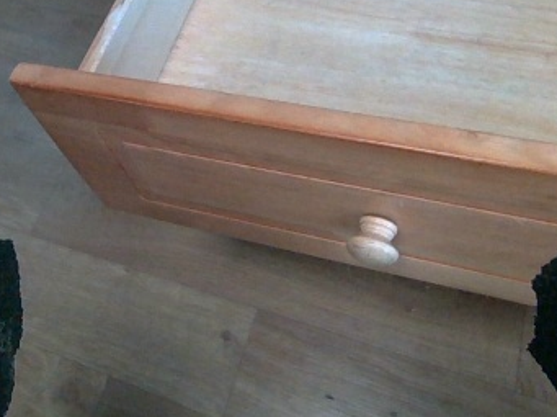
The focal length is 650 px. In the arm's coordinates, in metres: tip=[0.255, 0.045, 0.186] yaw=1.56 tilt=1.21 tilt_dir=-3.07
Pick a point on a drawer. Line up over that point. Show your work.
Drawer: at (182, 134)
Going straight down, the gripper lands: below the image
Gap right in the image ≈ -0.060 m
Gap up in the image ≈ 0.144 m
Image right, in the arm's axes = (cos(yaw), sin(yaw)) = (cos(1.56), sin(1.56)) = (0.011, 1.000)
Image up, in the arm's axes = (-sin(yaw), cos(yaw)) = (-1.000, 0.011)
Move = gap right × image right + gap up × image up = -0.060 × (0.011, 1.000) + 0.144 × (-1.000, 0.011) = (-0.145, -0.058) m
New position = tip + move = (0.255, 0.045) + (-0.145, -0.058) = (0.110, -0.013) m
Length of the move = √((-0.145)² + (-0.058)²) = 0.156 m
Lined up already (within 0.02 m)? 0.156 ≥ 0.02, so no
